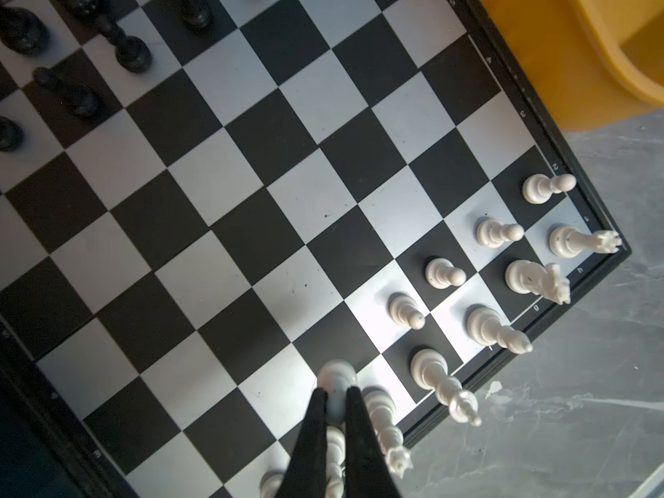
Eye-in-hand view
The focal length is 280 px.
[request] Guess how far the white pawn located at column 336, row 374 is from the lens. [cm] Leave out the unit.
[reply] 10
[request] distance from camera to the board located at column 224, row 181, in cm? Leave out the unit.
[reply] 15
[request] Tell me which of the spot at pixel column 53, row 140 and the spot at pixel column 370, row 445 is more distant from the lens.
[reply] spot at pixel column 53, row 140
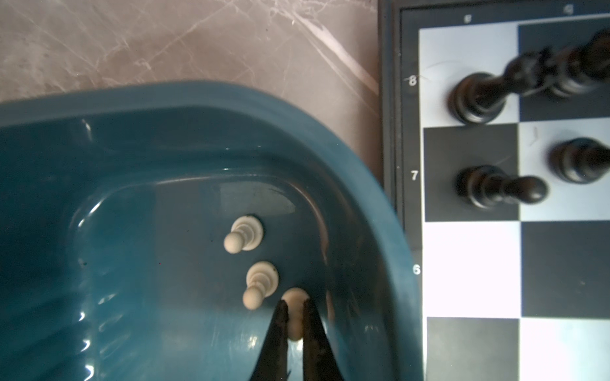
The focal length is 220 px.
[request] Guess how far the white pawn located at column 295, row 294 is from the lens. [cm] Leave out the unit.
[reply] 11
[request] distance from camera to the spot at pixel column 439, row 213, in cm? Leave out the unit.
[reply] 9
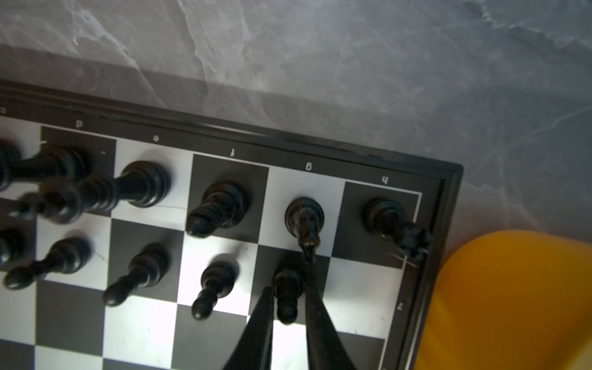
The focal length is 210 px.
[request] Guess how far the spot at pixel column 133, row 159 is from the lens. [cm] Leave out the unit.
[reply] 10
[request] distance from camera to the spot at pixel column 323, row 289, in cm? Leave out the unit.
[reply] 10
